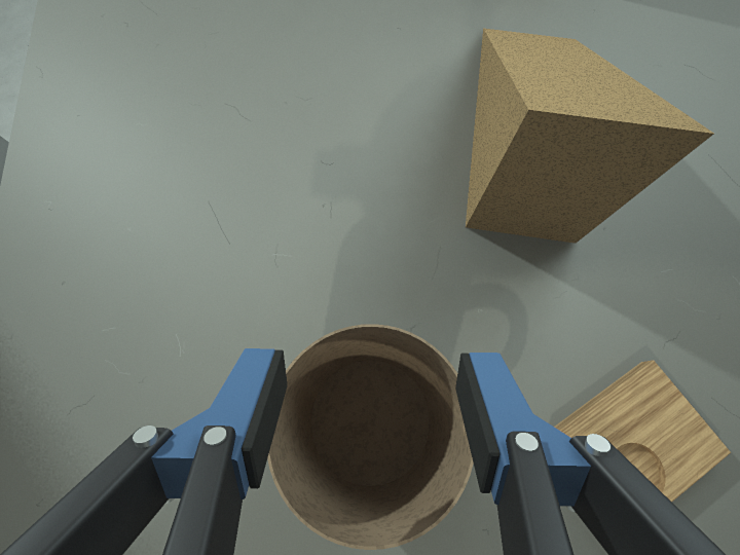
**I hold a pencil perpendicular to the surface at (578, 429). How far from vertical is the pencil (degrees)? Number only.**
0

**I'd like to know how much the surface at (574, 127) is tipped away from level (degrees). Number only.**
90

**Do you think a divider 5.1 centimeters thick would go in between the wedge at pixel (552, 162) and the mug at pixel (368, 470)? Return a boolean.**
true

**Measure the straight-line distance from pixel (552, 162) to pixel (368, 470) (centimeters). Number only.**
18.3

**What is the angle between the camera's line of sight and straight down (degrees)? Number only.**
18

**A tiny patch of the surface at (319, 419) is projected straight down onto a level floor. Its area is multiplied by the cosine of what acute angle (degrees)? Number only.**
0

